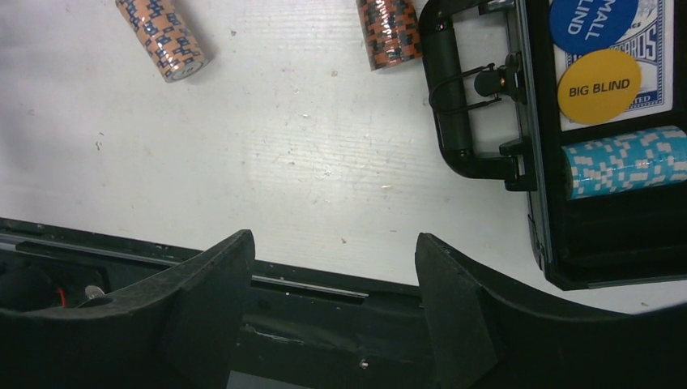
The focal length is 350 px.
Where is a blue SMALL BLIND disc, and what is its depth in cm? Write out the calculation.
Pixel: (594, 23)
Opposite edges: (550, 27), (629, 27)
Span in pixels = 629 - 550 = 79 px
True span ≈ 4.6 cm
Depth = focal length × true span / span in pixels = 350 × 4.6 / 79 = 20.4 cm
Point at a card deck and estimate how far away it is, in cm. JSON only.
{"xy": [652, 50], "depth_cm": 22.0}
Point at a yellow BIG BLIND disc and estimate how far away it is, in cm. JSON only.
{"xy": [599, 85], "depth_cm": 22.8}
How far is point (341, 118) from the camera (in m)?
0.305
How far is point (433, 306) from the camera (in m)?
0.121
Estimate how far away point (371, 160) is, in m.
0.312
